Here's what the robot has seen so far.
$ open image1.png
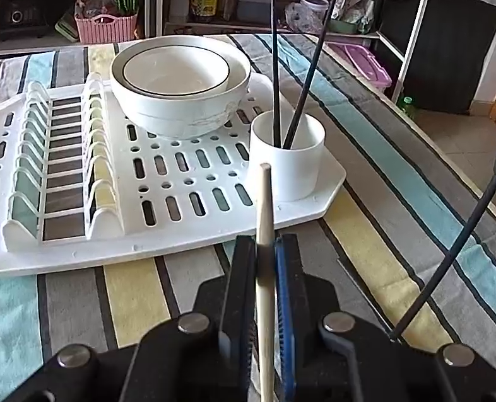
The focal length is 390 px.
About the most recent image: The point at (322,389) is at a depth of three inches.
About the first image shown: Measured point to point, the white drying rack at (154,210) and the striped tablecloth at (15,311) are six inches apart.
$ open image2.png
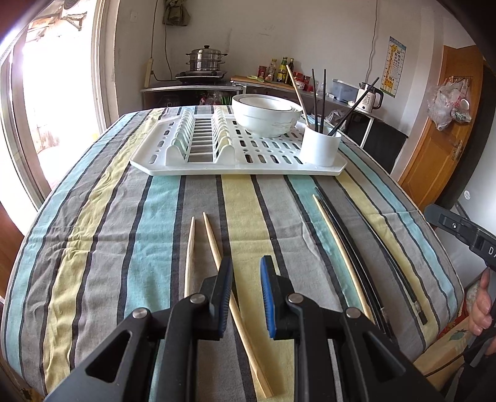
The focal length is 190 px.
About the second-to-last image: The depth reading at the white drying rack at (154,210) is fourteen inches.
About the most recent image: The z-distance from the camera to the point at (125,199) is nine inches.
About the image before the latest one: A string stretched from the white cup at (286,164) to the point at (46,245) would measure nine inches.
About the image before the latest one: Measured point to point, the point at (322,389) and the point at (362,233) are twelve inches apart.
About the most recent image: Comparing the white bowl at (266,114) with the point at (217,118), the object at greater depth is the point at (217,118).
